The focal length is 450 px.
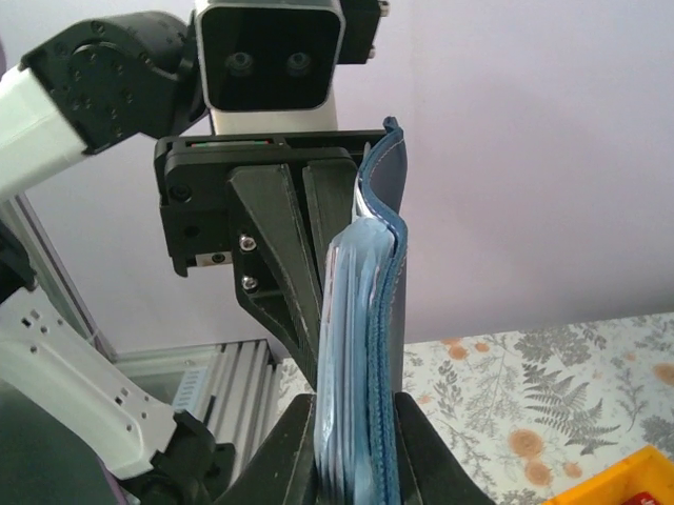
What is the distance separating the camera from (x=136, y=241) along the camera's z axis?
0.696m

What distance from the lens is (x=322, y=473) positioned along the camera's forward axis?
73mm

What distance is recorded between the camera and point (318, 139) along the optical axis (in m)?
0.183

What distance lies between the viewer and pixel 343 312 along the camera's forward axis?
0.281 feet

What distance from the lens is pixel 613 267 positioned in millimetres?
705

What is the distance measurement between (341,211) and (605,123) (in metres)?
0.584

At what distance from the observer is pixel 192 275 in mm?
728

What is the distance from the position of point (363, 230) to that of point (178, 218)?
10.7 cm

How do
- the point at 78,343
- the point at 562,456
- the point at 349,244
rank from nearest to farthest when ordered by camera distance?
the point at 349,244, the point at 78,343, the point at 562,456

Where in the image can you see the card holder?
(389, 305)

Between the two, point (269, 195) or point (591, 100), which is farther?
point (591, 100)

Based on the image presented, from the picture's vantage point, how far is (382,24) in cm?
53.5

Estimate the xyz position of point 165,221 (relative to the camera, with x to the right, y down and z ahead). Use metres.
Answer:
(-0.067, -0.012, 0.178)

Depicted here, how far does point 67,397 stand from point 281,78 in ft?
1.208

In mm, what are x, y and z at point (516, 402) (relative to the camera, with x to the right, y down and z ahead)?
(244, 204, 603)

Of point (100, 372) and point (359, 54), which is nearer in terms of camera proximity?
point (359, 54)

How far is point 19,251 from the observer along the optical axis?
38.9 cm

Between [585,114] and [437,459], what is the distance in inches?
25.39
